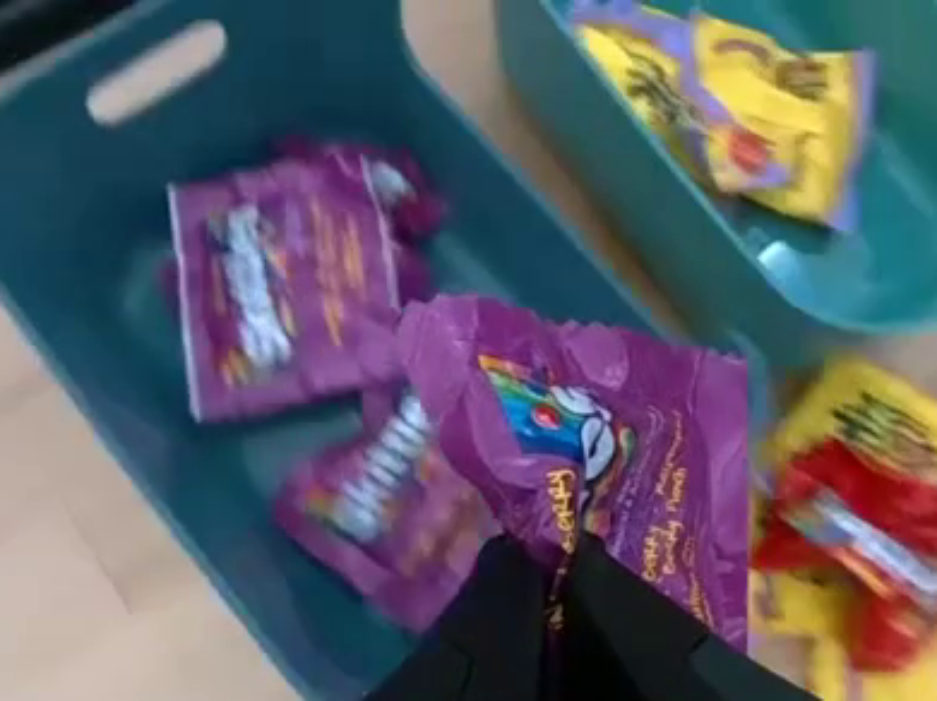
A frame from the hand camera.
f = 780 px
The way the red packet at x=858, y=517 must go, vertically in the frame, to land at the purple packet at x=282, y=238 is up.
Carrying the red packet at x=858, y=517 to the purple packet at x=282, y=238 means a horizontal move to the left in the frame.
